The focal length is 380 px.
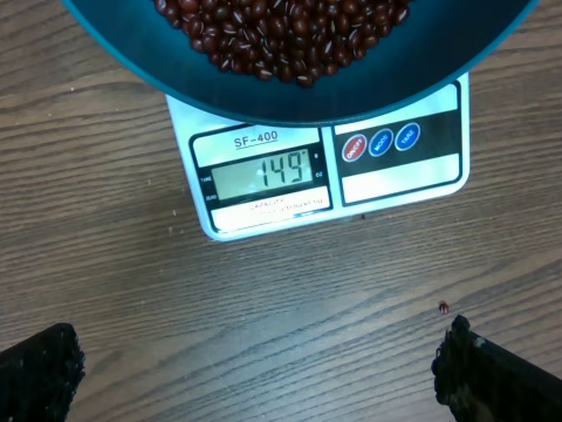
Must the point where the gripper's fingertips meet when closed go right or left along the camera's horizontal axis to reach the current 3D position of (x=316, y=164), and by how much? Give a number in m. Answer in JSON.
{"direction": "right", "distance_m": 0.023}

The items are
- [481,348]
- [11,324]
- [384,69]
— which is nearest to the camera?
[481,348]

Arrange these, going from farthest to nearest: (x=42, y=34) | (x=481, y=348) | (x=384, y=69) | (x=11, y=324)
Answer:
1. (x=11, y=324)
2. (x=42, y=34)
3. (x=384, y=69)
4. (x=481, y=348)

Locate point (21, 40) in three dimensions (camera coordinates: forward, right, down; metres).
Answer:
(0.198, -0.140, -0.092)

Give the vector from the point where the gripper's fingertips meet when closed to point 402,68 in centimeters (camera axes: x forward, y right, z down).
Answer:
(5.1, 5.0, -8.8)

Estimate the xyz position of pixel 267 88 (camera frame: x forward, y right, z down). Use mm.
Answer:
(160, -6, -51)

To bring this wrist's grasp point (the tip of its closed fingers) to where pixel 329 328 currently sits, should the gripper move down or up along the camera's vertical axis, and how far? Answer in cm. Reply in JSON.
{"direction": "down", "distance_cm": 4.2}

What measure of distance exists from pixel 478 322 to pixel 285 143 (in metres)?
0.18

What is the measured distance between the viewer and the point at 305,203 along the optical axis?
212 millimetres

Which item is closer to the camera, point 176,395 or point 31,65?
point 31,65

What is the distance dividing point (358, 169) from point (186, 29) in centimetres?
11.0

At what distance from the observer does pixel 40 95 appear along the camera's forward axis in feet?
0.67

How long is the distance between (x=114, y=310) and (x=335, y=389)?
0.510ft

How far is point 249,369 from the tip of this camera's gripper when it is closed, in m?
0.17

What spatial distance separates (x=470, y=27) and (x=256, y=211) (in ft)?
0.42

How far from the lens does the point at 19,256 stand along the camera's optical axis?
0.734ft

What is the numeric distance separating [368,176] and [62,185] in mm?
175

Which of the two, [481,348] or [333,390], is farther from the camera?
[333,390]

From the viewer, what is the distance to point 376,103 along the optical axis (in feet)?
0.41

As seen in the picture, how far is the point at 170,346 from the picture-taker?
0.24 meters

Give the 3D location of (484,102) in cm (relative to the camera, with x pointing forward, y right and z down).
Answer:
(22.2, 11.7, -6.2)

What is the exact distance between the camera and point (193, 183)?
0.666 feet

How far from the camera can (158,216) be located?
0.735 feet

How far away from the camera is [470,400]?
0.287 feet

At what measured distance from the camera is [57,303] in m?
0.23

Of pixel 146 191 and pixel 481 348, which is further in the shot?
pixel 146 191

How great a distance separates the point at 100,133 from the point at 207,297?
0.12 meters
